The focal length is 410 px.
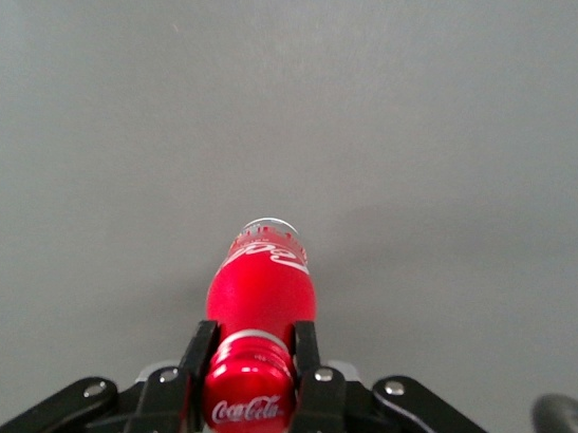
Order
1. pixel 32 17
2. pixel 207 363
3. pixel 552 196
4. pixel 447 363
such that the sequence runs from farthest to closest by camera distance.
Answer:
pixel 447 363 → pixel 552 196 → pixel 32 17 → pixel 207 363

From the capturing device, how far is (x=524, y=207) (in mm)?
358

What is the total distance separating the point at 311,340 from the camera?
0.133 m

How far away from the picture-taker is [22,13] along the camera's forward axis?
0.322m

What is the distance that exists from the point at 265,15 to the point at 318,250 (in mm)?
203

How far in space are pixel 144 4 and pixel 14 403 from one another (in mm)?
384

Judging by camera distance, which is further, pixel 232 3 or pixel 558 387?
pixel 558 387

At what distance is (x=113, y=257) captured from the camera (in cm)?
35.8

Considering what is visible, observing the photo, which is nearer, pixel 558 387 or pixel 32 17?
pixel 32 17

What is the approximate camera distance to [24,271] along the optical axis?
0.359m

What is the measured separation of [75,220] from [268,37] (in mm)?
230

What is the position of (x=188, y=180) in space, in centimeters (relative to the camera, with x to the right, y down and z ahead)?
(-8.7, -3.2, 34.8)

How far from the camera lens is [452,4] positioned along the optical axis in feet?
1.074

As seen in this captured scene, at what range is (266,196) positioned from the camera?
1.152 ft

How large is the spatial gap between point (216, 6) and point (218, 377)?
0.993 feet

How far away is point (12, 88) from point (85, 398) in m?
0.333

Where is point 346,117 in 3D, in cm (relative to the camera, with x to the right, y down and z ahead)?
(4.8, -8.3, 34.2)

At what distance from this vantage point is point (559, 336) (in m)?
0.378

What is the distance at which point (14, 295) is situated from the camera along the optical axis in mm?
363

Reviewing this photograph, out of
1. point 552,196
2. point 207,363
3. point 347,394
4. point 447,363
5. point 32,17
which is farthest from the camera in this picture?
point 447,363

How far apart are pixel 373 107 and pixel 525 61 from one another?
13.1cm

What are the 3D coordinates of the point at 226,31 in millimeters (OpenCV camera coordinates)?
(-51, -153, 328)
